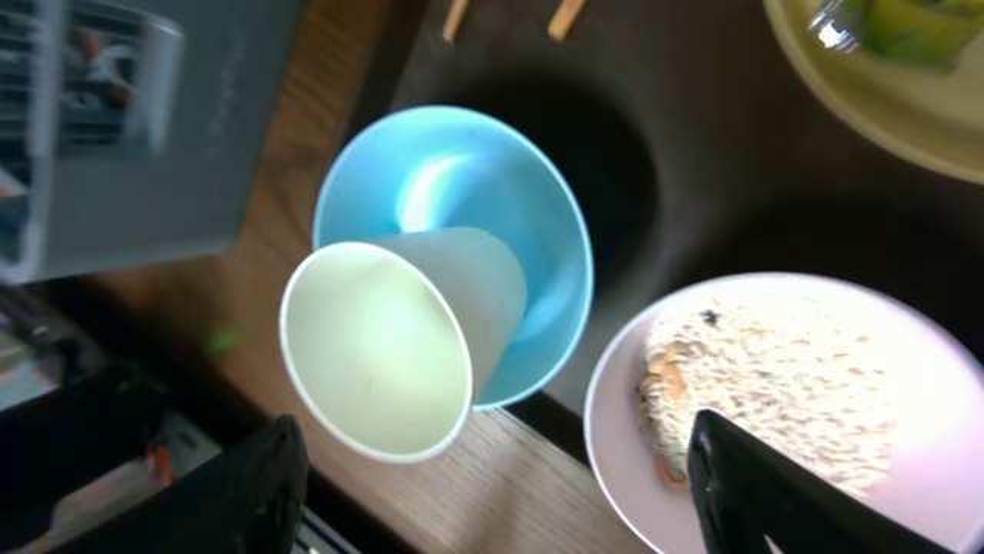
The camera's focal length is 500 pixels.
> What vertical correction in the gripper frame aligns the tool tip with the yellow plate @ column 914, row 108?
0.053 meters up
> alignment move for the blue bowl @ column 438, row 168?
0.023 meters to the left / 0.022 meters up
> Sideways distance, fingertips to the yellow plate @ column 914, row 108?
0.140 meters to the right
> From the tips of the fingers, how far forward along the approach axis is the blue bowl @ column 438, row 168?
approximately 0.151 meters
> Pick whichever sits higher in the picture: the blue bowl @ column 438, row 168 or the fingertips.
the blue bowl @ column 438, row 168
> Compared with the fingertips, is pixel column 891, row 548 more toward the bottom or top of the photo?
bottom
